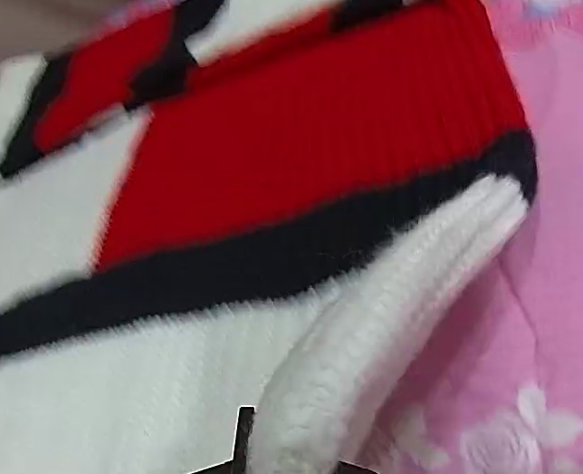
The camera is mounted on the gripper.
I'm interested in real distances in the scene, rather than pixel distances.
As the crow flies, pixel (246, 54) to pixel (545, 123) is 19.7 cm.
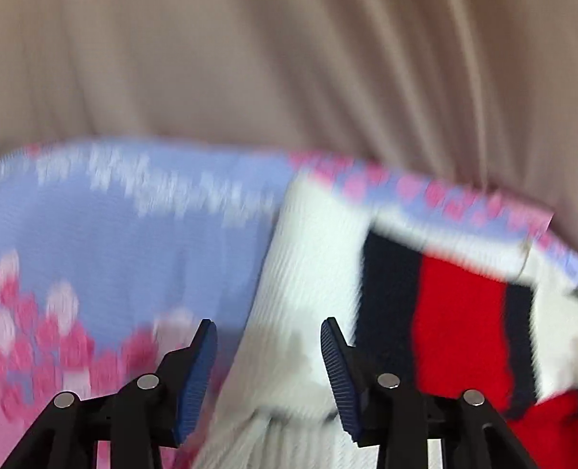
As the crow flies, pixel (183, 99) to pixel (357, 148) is 22.8 cm.
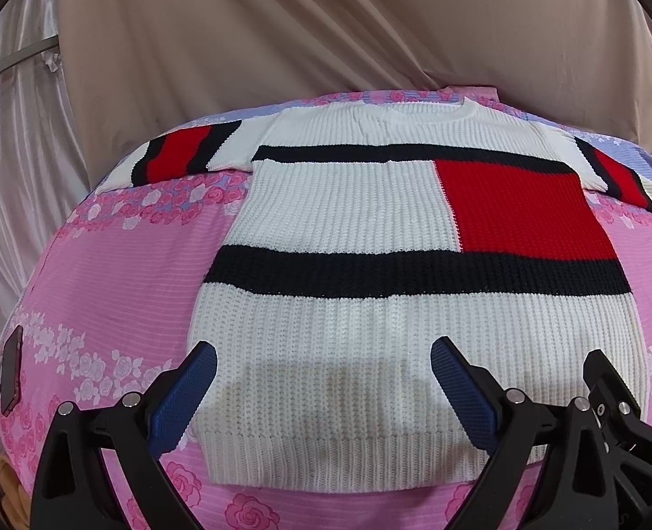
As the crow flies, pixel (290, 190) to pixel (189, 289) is 14.4 cm.
